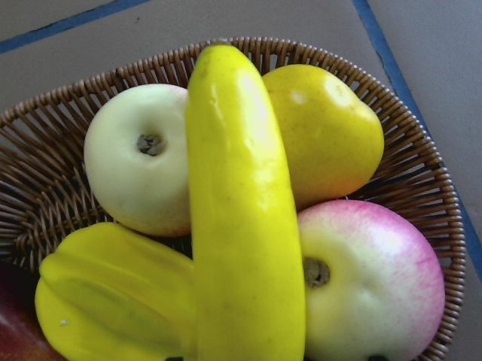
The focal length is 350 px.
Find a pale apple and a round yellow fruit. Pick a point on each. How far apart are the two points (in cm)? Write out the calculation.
Pale apple: pixel (134, 148), depth ~ 16.0 cm
Round yellow fruit: pixel (332, 131), depth ~ 15.3 cm
Gap across the image ~ 9.0 cm
Depth gap = 16.0 - 15.3 = 0.7 cm
Distance = sqrt(gap across the image**2 + depth gap**2) = sqrt(9.0**2 + 0.7**2) = 9.0 cm
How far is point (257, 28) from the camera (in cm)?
25.6
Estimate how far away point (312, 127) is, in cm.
15.3
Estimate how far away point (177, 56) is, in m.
0.205
